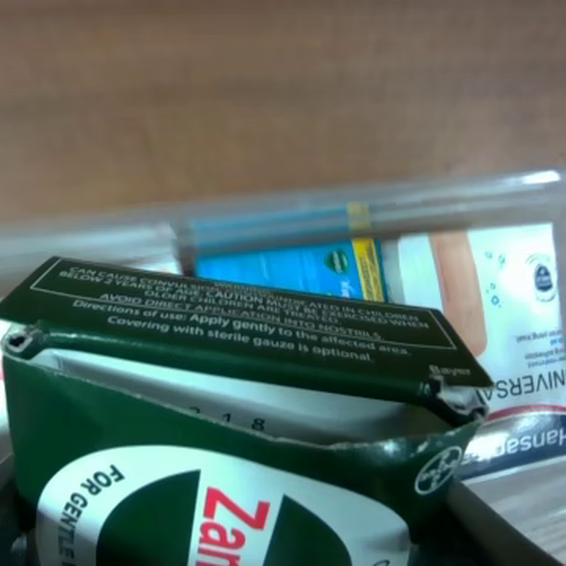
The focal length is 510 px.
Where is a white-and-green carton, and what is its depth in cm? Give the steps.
Pixel: (246, 418)
Edges: (10, 411), (483, 411)
Size in the image = 483 - 10 = 473 px
Physical size ≈ 6.0 cm
Depth = focal length × physical size / size in the image = 510 × 6.0 / 473 = 6.5 cm
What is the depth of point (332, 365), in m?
0.065
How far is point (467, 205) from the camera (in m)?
0.268
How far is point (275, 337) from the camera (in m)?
0.070
